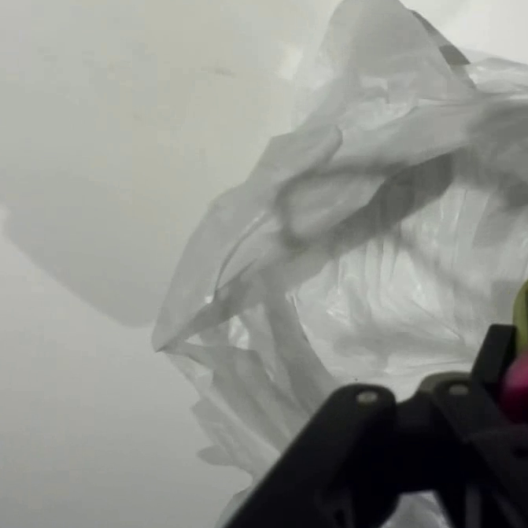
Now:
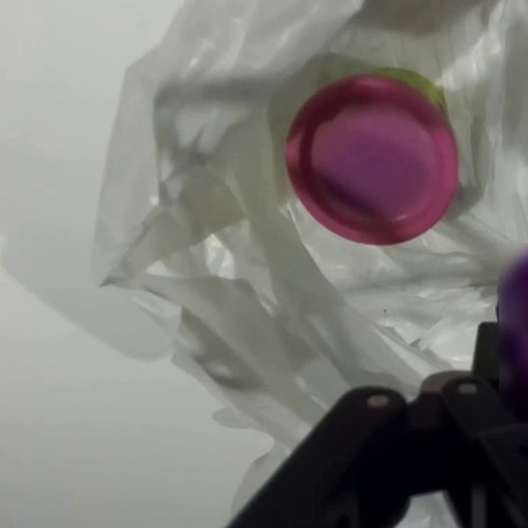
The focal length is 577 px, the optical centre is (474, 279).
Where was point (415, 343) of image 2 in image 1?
hidden
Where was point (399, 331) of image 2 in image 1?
hidden
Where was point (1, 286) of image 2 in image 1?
[44, 325]
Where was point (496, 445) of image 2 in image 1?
on the gripper
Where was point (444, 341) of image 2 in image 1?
hidden
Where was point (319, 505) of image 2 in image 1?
on the gripper
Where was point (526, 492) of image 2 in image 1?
on the gripper
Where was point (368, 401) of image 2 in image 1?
on the gripper
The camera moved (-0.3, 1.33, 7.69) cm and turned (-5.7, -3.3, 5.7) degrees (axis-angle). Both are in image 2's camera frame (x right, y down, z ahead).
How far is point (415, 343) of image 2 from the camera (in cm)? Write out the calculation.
Same point in image 1: hidden, so can't triangulate
Depth: about 25.6 cm
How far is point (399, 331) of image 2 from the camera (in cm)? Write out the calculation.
Same point in image 1: hidden, so can't triangulate
Depth: about 25.3 cm
